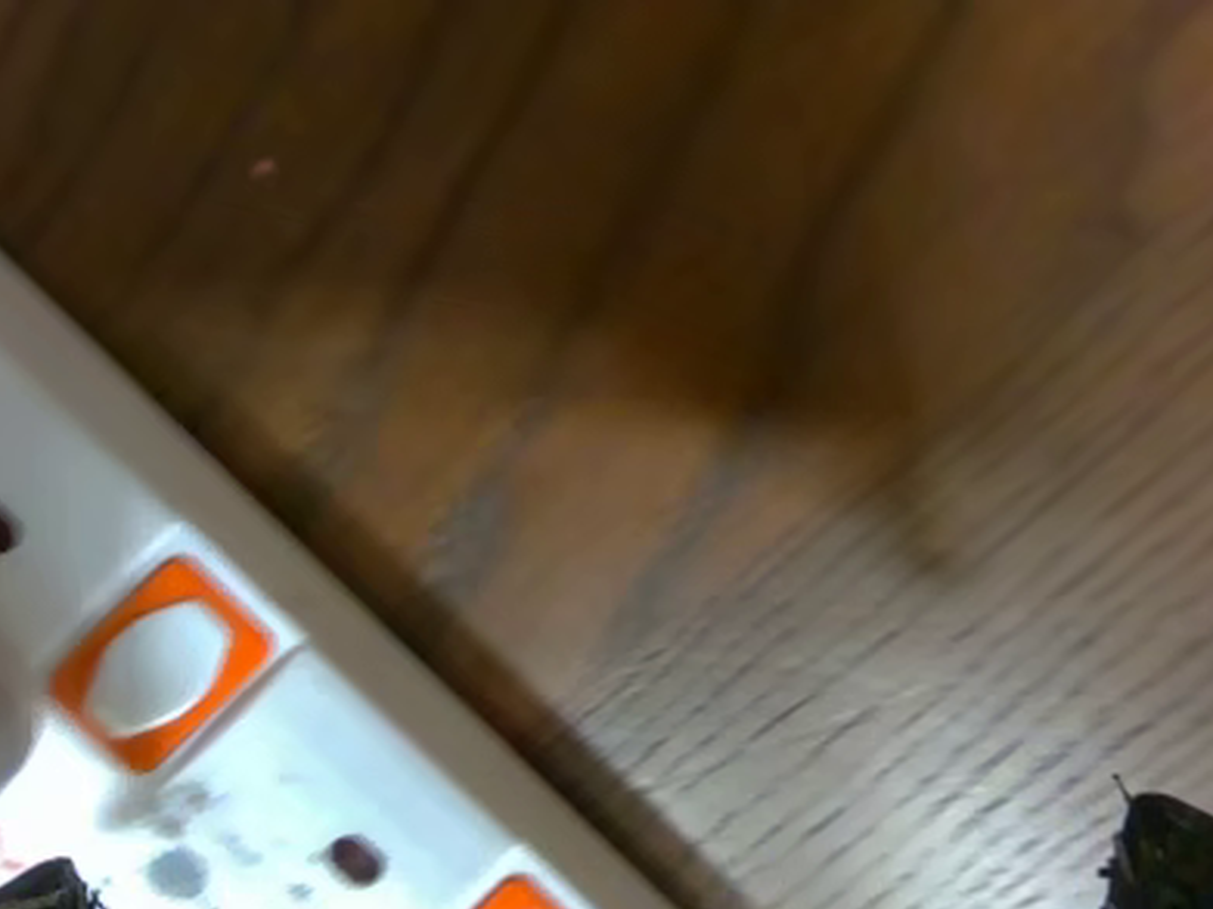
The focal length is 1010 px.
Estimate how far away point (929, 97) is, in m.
0.107
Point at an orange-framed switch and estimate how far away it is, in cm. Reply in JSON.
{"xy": [175, 653], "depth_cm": 10.9}
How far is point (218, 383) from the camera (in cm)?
12.1
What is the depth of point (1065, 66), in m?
0.105
